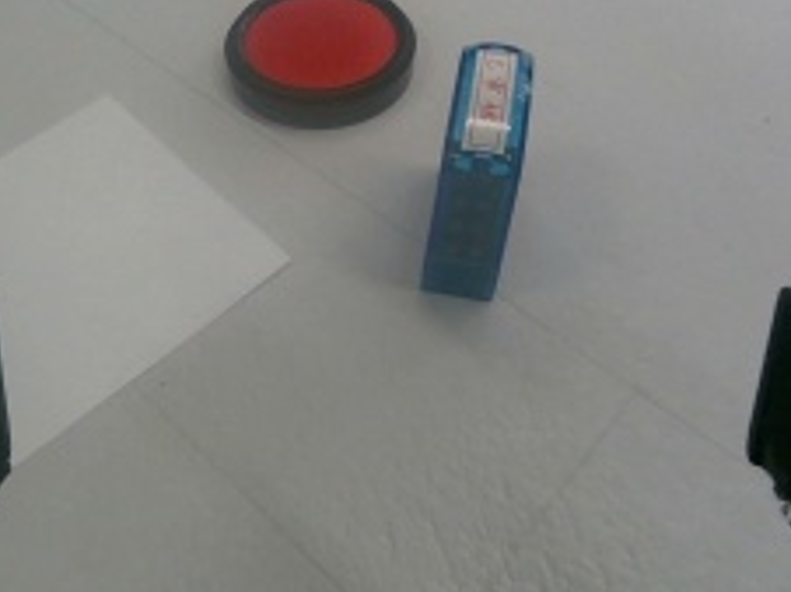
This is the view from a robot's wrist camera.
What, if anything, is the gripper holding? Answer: Nothing
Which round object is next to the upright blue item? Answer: The red and black round ink pad
How wide do my fingers need to spread to hold the small blue stamp at (477, 169), in meters? Round it. Answer: About 0.02 meters across.
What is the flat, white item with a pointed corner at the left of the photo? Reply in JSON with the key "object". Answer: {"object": "sheet of paper"}
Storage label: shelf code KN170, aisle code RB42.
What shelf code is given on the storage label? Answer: The shelf code is KN170.
wondering how long the small blue stamp at (477, 169) is
(Unit: meters) Round it. Answer: 0.07 meters, roughly.
